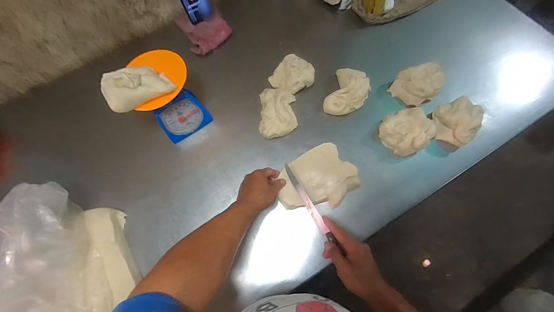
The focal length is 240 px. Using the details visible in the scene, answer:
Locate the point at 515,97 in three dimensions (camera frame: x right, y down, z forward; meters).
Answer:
(0.762, -0.187, 0.777)

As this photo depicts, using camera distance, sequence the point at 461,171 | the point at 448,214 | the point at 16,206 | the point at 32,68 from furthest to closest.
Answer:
the point at 448,214 → the point at 32,68 → the point at 461,171 → the point at 16,206

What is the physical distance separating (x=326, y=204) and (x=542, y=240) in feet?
4.782

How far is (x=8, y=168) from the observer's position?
0.701 metres

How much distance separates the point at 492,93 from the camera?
66.0cm

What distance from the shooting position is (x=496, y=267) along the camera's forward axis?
1.128 m

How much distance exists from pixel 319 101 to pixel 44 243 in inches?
27.27

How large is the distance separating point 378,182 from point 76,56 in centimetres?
96.5

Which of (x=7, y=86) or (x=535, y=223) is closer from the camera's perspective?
(x=7, y=86)

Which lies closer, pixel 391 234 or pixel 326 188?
pixel 326 188

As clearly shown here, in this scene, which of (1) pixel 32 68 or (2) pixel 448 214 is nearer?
(1) pixel 32 68

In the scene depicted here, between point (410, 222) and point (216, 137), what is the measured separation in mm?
1212

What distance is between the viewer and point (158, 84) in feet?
1.706

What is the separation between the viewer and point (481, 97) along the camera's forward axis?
67.8 cm

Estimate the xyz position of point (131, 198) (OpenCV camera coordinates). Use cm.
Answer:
(-37.4, 11.0, 62.7)

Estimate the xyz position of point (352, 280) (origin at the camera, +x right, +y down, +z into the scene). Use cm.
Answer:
(13.1, 21.6, 42.4)

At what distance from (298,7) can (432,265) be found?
1.395 metres

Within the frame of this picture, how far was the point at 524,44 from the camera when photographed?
72.8cm

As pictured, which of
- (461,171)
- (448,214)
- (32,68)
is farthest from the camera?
(448,214)

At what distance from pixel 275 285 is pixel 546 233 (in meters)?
1.548

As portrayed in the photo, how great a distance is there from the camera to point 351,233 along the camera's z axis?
56.4 centimetres

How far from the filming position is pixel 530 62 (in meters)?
0.731

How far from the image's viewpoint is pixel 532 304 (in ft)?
3.295
